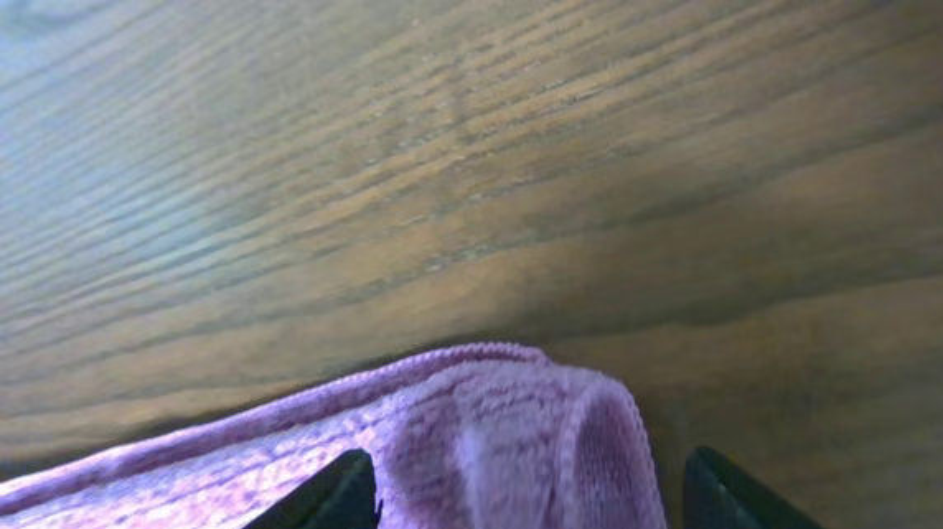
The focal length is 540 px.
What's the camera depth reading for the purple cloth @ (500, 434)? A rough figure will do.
~10 cm.
